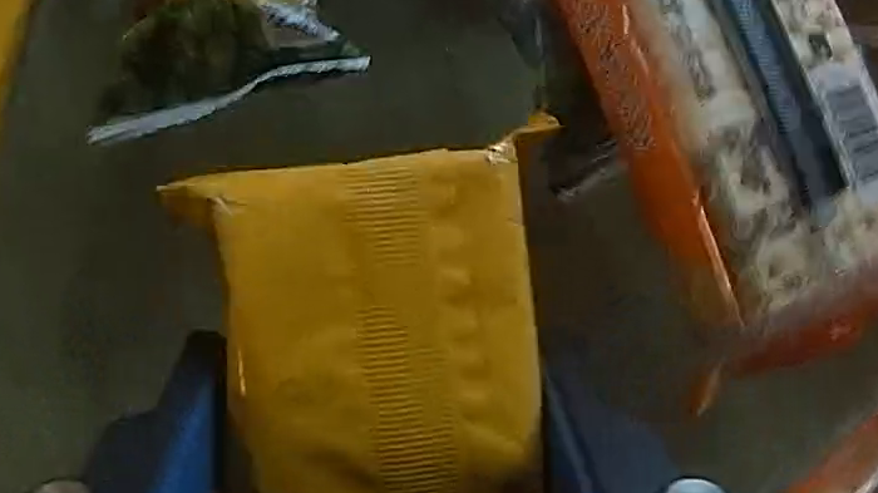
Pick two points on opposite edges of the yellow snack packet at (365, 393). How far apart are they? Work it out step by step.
Real span ≈ 4.3 cm
Opposite edges: (229, 409), (538, 374)
Span in the image = √((538 - 229)² + (409 - 374)²) = 311 px
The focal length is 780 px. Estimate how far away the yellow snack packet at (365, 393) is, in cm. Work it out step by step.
Distance from the camera = focal length × real span / span in the image = 780 × 4.3 / 311 = 10.8 cm
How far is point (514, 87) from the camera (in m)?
0.184
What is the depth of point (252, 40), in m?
0.134
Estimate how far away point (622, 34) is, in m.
0.123
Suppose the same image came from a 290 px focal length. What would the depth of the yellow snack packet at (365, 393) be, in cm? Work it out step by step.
Distance from the camera = focal length × real span / span in the image = 290 × 4.3 / 311 = 4.0 cm
